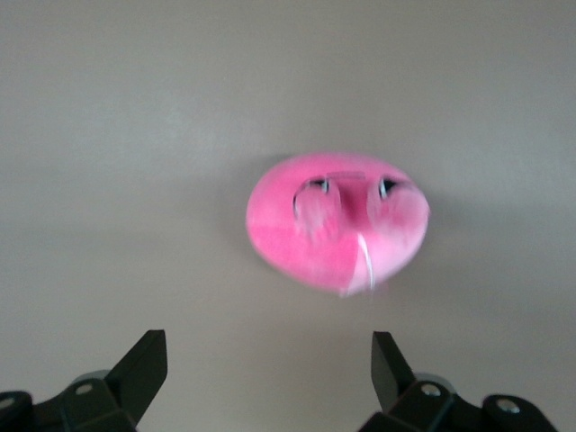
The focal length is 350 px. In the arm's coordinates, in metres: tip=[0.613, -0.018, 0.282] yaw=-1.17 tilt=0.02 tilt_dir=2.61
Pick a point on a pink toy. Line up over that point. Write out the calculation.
Pink toy: at (337, 220)
Going straight down, the gripper lands at: (283, 264)
Error right in the image: about 0.046 m
Error up in the image: about 0.051 m
Image right, in the arm's axes = (cos(yaw), sin(yaw)) = (cos(-1.17), sin(-1.17)) = (0.390, -0.921)
Image up, in the arm's axes = (-sin(yaw), cos(yaw)) = (0.921, 0.390)
Move = error right * image right + error up * image up = 0.046 * (0.390, -0.921) + 0.051 * (0.921, 0.390) = (0.065, -0.022) m
Target = tip + move = (0.613, -0.018) + (0.065, -0.022) = (0.678, -0.040) m
Length of the move = sqrt(0.065^2 + (-0.022)^2) = 0.069 m
Lined up before moving (within 0.02 m)? 0.069 >= 0.02, so no
